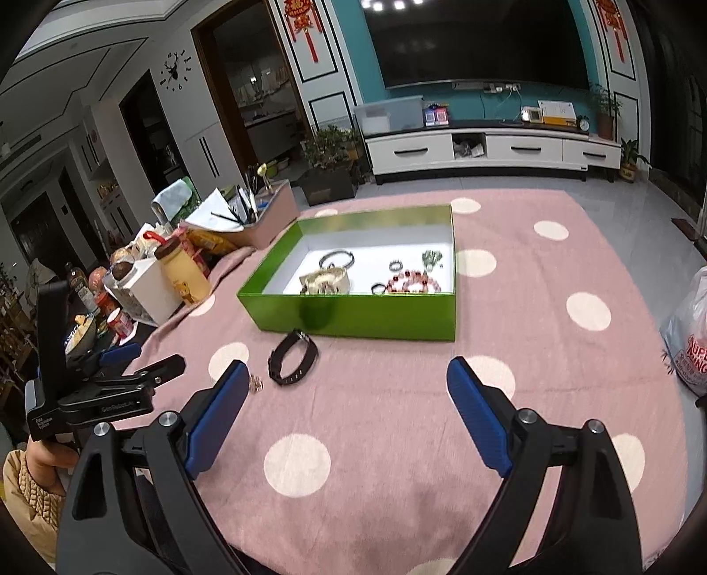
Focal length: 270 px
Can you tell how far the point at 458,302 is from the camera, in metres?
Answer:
0.332
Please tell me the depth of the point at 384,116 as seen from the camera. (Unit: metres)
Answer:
1.592
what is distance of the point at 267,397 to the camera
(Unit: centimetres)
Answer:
29.6
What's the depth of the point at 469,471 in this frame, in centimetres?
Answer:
17.9
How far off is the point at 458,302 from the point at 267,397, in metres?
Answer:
0.266
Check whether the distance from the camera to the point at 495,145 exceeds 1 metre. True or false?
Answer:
True.
